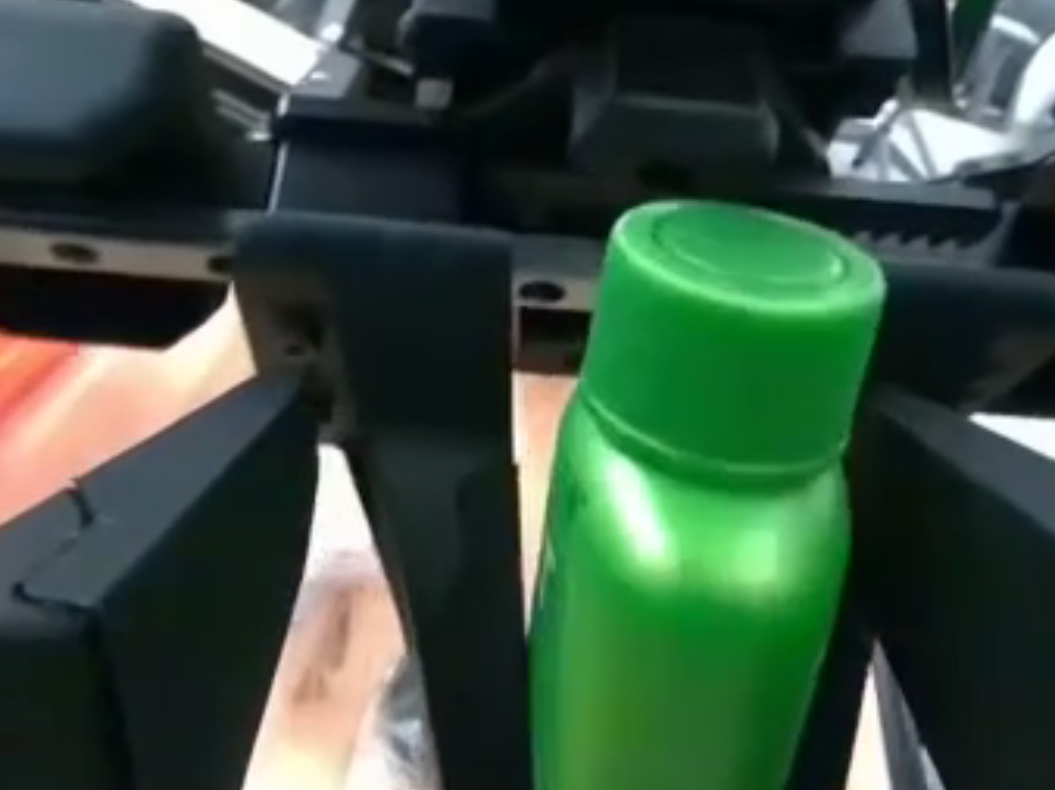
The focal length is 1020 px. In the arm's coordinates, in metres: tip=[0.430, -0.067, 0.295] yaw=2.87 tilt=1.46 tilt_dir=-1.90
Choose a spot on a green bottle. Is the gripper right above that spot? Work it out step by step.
Green bottle: at (697, 554)
Where the gripper would land: (578, 429)
Error right in the picture ≈ -0.003 m
Error up in the picture ≈ -0.034 m
Picture right, in the arm's axes = (cos(yaw), sin(yaw)) = (cos(2.87), sin(2.87)) = (-0.963, 0.268)
Picture up, in the arm's axes = (-sin(yaw), cos(yaw)) = (-0.268, -0.963)
Move = error right × picture right + error up × picture up = -0.003 × (-0.963, 0.268) + (-0.034) × (-0.268, -0.963) = (0.012, 0.032) m
Target = tip + move = (0.430, -0.067) + (0.012, 0.032) = (0.442, -0.035) m
Length of the move = √(0.012² + 0.032²) = 0.034 m
Lined up (within 0.02 m)? 0.034 ≥ 0.02, so no
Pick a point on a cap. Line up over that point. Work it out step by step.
Cap: at (738, 307)
Where the gripper would land: (578, 429)
Error right in the picture ≈ -0.009 m (as if seen from straight overhead; perspective puts the point's pixel right of the landing spot)
Error up in the picture ≈ -0.028 m (as if seen from straight overhead; perspective puts the point's pixel above the landing spot)
Picture right, in the arm's axes = (cos(yaw), sin(yaw)) = (cos(2.87), sin(2.87)) = (-0.963, 0.268)
Picture up, in the arm's axes = (-sin(yaw), cos(yaw)) = (-0.268, -0.963)
Move = error right × picture right + error up × picture up = -0.009 × (-0.963, 0.268) + (-0.028) × (-0.268, -0.963) = (0.016, 0.025) m
Target = tip + move = (0.430, -0.067) + (0.016, 0.025) = (0.446, -0.042) m
Length of the move = √(0.016² + 0.025²) = 0.030 m
Already lined up (within 0.02 m)? 0.030 ≥ 0.02, so no
